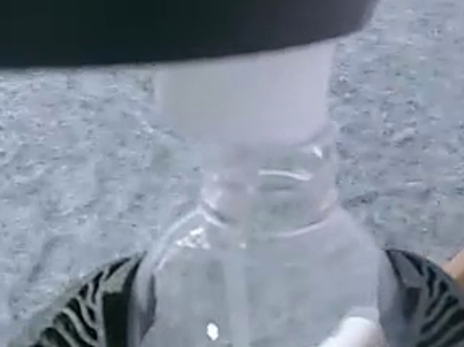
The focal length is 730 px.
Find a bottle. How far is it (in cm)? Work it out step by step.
Pixel: (240, 321)
Edges: (136, 275), (392, 275)
Size in pixels = 392 - 136 = 256 px
Physical size: about 4.1 cm
Distance from the camera = focal length * physical size / size in pixels = 730 * 4.1 / 256 = 11.7 cm
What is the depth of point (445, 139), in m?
0.33
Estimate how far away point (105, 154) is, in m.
0.30
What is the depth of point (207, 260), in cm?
11.4
